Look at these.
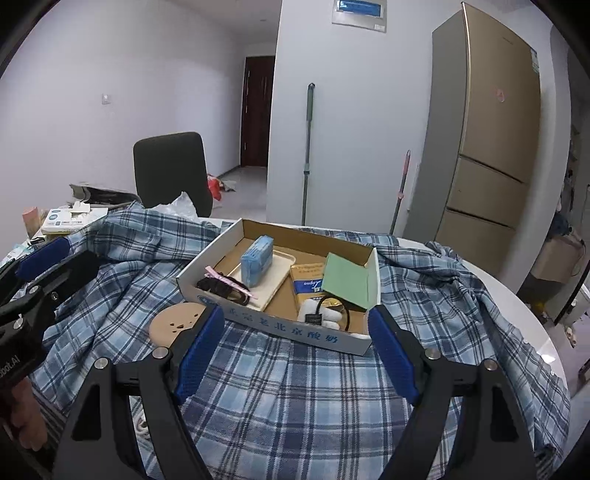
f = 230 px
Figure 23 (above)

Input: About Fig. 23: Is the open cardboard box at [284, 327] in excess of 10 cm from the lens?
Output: Yes
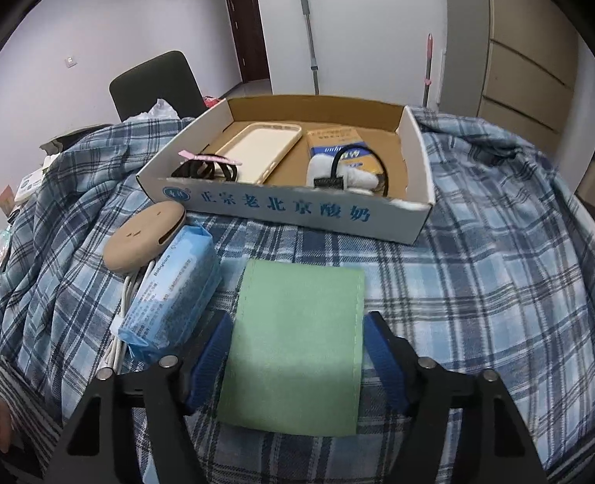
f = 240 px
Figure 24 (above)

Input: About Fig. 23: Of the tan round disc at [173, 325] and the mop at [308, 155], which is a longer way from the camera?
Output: mop
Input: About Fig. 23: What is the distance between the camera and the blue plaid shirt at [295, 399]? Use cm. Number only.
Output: 18.0
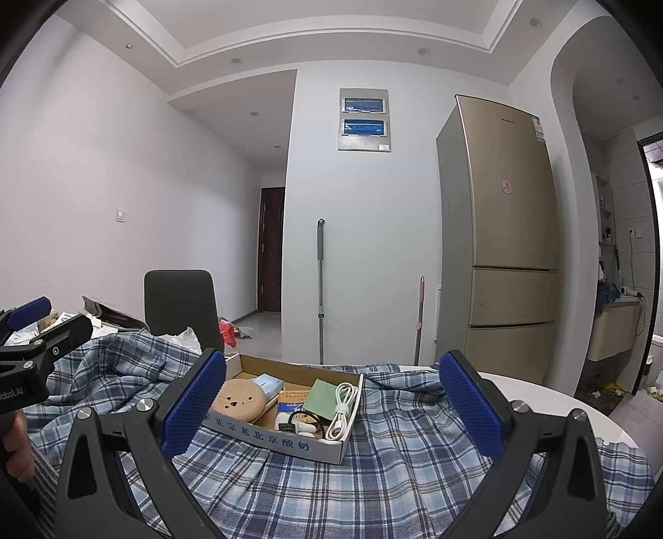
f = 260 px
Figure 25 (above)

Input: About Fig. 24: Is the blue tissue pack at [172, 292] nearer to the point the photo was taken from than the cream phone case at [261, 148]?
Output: Yes
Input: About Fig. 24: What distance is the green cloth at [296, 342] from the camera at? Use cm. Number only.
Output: 11.0
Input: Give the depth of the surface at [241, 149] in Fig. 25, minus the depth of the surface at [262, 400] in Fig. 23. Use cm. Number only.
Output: 289.6
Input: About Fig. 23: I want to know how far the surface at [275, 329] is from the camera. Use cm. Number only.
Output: 23.5
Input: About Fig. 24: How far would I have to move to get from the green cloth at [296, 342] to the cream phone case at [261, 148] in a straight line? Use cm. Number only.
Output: 20.1
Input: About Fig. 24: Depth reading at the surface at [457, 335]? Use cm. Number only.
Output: 11.0
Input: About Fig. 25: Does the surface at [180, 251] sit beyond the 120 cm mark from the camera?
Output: Yes
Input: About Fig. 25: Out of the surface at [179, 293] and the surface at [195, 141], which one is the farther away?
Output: surface at [195, 141]
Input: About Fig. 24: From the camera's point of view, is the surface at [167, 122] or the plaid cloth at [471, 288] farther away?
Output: surface at [167, 122]
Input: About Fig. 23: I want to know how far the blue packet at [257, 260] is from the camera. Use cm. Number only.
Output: 28.5
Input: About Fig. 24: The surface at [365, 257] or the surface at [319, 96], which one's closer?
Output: surface at [365, 257]
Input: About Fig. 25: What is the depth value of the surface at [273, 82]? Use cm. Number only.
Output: 158.7
